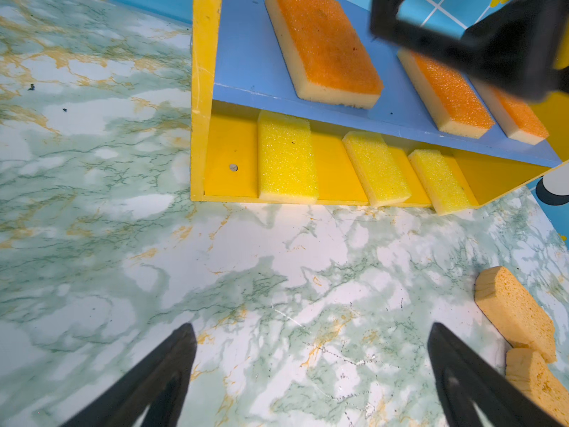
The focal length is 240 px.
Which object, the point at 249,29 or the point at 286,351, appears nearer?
the point at 249,29

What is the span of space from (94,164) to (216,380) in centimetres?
21.8

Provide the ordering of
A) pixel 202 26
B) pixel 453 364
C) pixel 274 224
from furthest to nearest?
pixel 274 224 → pixel 202 26 → pixel 453 364

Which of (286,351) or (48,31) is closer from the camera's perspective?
(286,351)

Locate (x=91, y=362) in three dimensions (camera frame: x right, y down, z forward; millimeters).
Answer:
(-138, 100, 193)

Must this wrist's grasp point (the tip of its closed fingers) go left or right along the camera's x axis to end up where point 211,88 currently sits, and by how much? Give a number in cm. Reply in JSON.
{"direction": "left", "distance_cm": 5.4}

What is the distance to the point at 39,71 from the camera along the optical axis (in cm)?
26.8

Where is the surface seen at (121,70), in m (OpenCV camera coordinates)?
(-0.196, -0.162, 0.301)

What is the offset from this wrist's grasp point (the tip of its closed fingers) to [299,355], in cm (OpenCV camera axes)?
(0.7, 8.2, 13.9)

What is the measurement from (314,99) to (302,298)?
0.610 ft

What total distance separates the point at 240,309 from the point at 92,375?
0.353 ft

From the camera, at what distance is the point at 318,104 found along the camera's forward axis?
175mm

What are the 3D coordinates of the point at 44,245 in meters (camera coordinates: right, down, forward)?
(-0.189, 0.023, 0.212)

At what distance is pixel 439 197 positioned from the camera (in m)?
0.369

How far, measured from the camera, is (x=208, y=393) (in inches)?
8.08

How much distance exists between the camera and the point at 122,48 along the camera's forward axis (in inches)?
12.41

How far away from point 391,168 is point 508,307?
244 millimetres

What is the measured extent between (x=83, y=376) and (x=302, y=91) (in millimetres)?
243

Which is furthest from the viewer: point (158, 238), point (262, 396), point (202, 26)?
point (158, 238)

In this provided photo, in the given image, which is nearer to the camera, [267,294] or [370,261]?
[267,294]

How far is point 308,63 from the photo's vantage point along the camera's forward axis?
0.164 metres

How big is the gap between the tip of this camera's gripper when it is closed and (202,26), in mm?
145

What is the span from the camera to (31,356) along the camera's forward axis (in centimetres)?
18.6

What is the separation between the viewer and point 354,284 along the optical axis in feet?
0.937

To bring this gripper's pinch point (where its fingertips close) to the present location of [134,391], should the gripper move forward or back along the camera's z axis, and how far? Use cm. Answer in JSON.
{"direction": "back", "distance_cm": 2.5}

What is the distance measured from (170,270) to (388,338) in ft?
0.793

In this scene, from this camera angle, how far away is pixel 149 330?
0.210 meters
